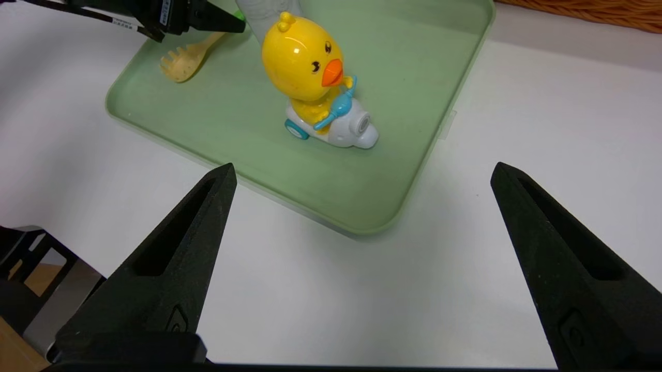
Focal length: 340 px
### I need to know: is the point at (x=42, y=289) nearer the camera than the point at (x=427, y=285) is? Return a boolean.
False

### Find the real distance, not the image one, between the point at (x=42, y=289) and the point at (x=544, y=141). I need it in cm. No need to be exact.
About 63 centimetres.

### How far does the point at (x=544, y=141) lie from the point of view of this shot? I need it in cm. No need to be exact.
About 27 centimetres.

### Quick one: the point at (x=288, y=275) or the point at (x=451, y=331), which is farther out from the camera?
The point at (x=288, y=275).

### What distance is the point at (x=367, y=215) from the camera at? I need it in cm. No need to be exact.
About 28 centimetres.

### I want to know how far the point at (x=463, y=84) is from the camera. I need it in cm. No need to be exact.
About 30 centimetres.

